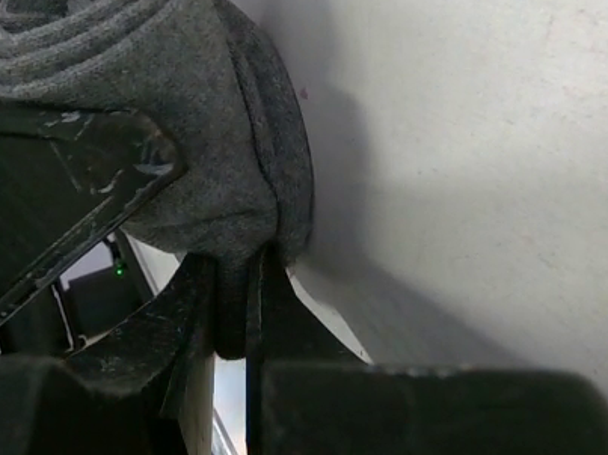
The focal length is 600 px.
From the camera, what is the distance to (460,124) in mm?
80

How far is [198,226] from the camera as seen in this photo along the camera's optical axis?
0.415ft

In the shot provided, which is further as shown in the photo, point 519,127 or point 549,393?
point 519,127

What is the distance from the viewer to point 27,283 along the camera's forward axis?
0.111 m

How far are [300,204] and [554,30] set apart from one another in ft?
0.259

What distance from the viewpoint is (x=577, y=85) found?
62mm

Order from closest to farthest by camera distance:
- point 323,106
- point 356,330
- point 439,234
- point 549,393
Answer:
point 549,393, point 439,234, point 323,106, point 356,330

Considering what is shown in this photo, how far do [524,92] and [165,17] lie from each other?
0.208 ft

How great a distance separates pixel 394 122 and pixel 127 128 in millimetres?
45

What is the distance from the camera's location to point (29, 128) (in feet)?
0.324

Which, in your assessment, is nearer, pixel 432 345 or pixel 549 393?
pixel 549 393

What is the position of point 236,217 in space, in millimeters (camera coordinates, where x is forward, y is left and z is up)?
(128, 15, 2)

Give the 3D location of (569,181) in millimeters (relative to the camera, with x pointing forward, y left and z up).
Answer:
(67, -29, 5)

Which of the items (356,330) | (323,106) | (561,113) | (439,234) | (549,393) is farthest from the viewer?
(356,330)

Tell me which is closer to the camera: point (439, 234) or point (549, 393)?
point (549, 393)

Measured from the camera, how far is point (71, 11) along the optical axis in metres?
0.113

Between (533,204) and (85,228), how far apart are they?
7.5cm

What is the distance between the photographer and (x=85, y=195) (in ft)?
0.338

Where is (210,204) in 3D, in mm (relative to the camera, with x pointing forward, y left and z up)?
(122, 19, 5)

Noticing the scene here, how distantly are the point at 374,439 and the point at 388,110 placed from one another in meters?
0.070

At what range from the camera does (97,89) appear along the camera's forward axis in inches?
4.01

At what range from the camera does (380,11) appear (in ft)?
0.286

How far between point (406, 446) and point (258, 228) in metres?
0.100
